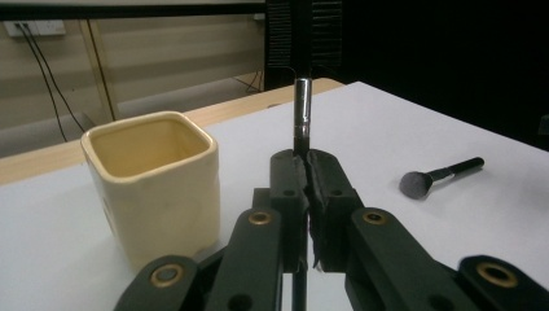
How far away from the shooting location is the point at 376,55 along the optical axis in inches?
45.78

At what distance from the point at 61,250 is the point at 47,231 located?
0.105ft

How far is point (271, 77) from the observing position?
1.530m

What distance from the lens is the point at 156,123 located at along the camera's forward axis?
0.804 feet

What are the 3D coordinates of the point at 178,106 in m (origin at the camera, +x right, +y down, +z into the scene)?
(-0.577, -0.290, 1.670)

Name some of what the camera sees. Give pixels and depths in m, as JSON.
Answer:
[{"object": "metal ferrule", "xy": [302, 108], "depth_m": 0.117}]

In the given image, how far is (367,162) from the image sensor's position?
40.6 centimetres

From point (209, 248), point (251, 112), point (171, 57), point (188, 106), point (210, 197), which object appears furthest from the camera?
point (188, 106)

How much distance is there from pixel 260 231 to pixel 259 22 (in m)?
1.908

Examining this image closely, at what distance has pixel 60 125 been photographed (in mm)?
1249

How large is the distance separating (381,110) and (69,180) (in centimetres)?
52.3

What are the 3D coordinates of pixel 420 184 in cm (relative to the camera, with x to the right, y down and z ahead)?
(17.8, 3.5, 34.3)

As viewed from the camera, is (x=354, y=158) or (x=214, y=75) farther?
(x=214, y=75)

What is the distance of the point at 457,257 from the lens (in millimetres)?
283

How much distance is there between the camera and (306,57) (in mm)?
111

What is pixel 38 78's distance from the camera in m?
1.111

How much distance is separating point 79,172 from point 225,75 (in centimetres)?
156.3

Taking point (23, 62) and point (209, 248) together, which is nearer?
point (209, 248)
